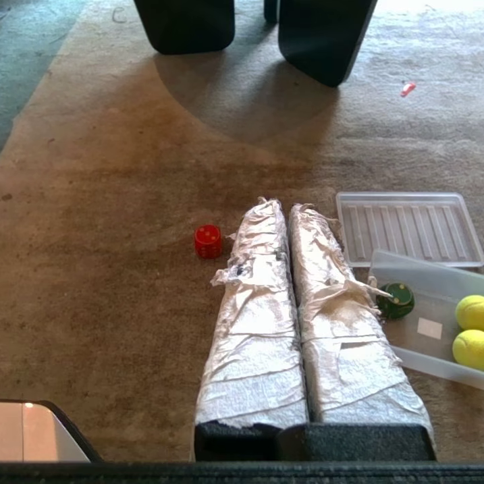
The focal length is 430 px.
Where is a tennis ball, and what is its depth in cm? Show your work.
Location: (476, 347)
Edges: (470, 366), (481, 331)
Size in pixels = √((481 - 470)² + (366 - 331)²) = 37 px
Physical size ≈ 5.9 cm
Distance from the camera = focal length × physical size / size in pixels = 430 × 5.9 / 37 = 68.6 cm
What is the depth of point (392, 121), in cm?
107.3
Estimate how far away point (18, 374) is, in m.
0.720
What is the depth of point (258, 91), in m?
1.147
